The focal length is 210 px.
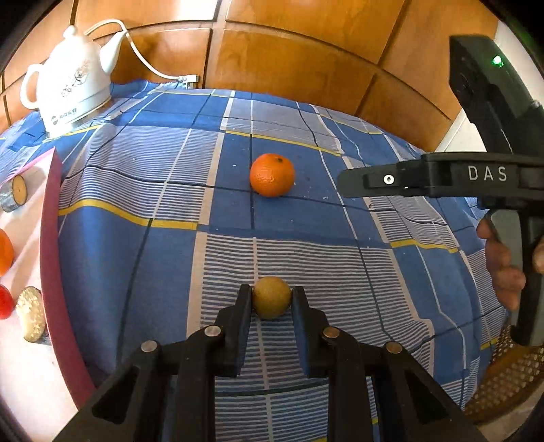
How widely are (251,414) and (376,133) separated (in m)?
0.53

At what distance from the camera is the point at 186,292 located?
115 mm

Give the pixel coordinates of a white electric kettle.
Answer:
[71, 88]

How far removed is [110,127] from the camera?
185 mm

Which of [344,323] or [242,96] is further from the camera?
[242,96]

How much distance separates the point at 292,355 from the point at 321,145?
27.2 cm

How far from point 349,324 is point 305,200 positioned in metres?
0.12

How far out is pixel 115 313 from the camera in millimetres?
84

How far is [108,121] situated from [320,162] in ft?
0.99

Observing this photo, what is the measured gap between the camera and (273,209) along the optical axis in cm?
17.8

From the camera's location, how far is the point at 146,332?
91 millimetres

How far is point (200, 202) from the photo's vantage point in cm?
16.1

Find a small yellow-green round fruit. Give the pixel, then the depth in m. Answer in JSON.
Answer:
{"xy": [272, 296], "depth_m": 0.109}

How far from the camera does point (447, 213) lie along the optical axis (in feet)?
0.94

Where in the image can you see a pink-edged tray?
[51,258]

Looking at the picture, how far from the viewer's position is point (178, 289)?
114mm

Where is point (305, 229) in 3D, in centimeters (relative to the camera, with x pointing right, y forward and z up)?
(2.9, 17.4, 0.7)

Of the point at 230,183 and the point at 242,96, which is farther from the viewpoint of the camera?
the point at 242,96

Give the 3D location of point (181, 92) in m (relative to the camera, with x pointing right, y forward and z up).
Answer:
(-0.174, 0.306, 0.282)

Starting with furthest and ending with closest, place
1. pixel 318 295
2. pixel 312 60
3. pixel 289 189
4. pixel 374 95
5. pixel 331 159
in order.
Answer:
pixel 374 95 > pixel 312 60 > pixel 331 159 > pixel 289 189 > pixel 318 295

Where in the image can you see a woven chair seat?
[510, 381]
